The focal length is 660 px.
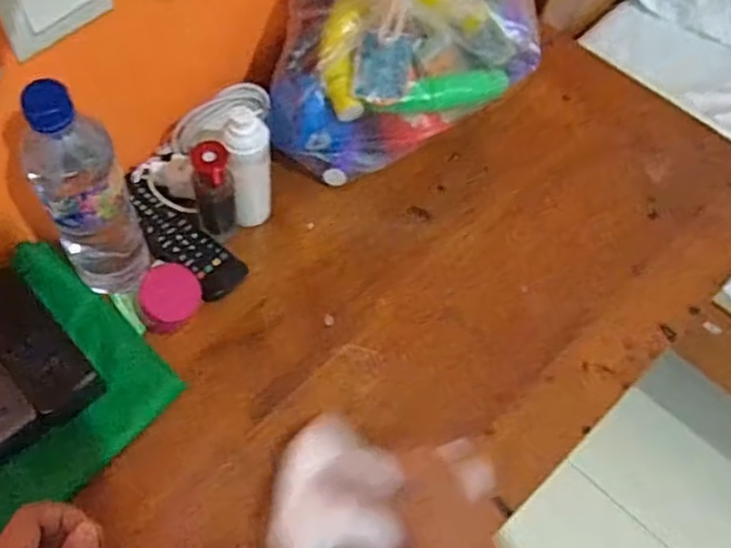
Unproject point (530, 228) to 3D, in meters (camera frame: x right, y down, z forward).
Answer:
(0.147, -0.040, 0.670)

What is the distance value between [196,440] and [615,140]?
1.676ft

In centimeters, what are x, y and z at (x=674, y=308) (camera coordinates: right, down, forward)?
(26.1, 3.3, 64.2)

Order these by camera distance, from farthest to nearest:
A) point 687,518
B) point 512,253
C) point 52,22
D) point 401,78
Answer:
point 687,518
point 512,253
point 401,78
point 52,22

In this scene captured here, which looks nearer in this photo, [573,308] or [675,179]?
[573,308]

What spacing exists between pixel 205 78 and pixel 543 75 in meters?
0.381

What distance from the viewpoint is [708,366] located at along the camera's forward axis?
1169mm

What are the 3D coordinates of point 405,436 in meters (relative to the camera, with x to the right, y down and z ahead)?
(0.028, 0.132, 0.544)

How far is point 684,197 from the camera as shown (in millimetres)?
694

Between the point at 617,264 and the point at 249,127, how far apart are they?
0.357 m

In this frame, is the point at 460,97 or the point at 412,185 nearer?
the point at 460,97

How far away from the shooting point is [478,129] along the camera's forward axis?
0.694m

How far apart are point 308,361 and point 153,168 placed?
9.39 inches

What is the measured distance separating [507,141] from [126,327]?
1.365 ft

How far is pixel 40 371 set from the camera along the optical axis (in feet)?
1.631

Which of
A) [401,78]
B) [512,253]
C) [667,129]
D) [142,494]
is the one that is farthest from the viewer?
[667,129]

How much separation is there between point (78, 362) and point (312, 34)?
35.6cm

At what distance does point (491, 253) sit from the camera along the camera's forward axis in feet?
2.125

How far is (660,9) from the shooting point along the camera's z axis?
45.06 inches

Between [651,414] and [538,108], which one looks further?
[651,414]

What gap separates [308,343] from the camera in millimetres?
583

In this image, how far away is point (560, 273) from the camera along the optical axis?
2.125 feet

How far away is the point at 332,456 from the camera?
51.4 cm
